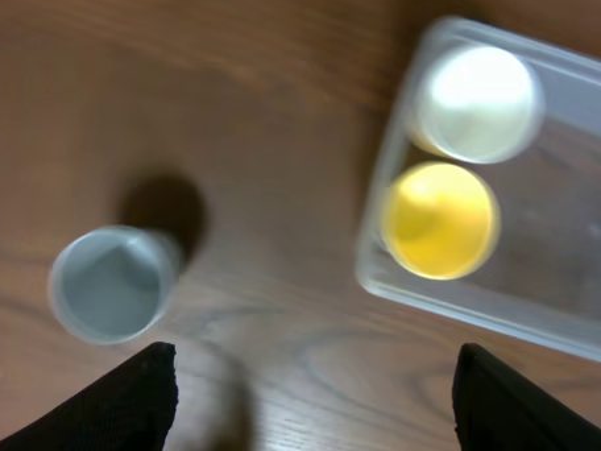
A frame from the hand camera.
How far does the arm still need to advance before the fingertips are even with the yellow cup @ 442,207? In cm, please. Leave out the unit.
21.4
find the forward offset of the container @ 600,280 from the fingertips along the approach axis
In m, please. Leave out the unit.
0.250
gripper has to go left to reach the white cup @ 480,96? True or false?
false
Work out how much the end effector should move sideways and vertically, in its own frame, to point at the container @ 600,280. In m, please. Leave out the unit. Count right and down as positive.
+0.265, +0.152
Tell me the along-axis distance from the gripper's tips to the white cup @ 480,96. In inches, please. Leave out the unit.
8.5
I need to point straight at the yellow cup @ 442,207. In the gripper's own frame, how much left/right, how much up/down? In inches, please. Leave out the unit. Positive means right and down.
+3.8, +2.4
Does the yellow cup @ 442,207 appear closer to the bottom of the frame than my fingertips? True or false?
false
